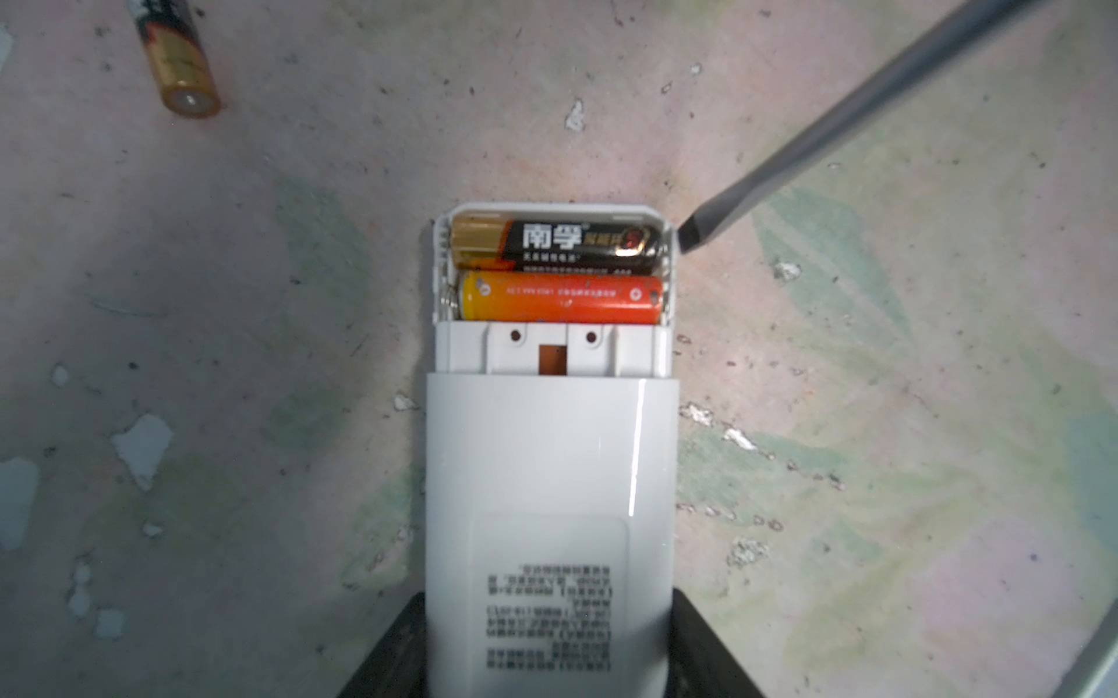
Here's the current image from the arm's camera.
> If the robot clears objects from left to right in the image, which does it pick first, the orange battery at pixel [502, 296] or the black-and-gold battery at pixel [165, 22]?
the black-and-gold battery
> Suppose something hits the orange battery at pixel [502, 296] on the side opposite the black-and-gold battery at pixel [165, 22]. Does the orange battery at pixel [502, 296] move right or left in the image?
left
